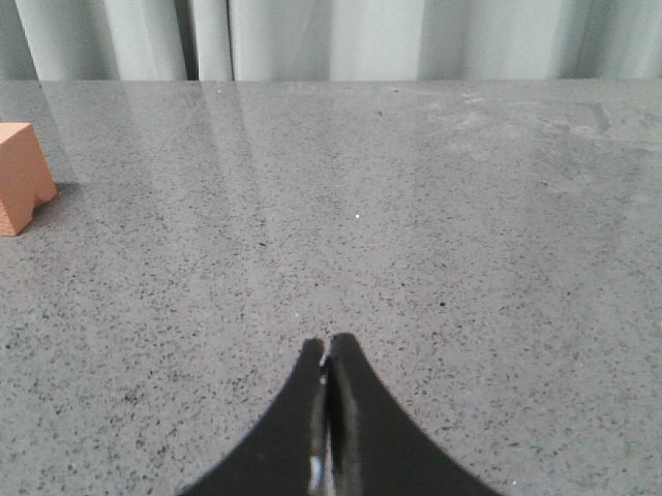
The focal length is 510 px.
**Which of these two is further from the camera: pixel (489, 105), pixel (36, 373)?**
Pixel (489, 105).

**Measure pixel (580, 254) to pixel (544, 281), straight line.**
43 mm.

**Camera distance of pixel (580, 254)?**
332 mm.

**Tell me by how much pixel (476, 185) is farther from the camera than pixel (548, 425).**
185 mm.

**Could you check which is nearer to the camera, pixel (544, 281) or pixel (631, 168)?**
Pixel (544, 281).

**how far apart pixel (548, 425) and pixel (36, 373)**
245 mm.

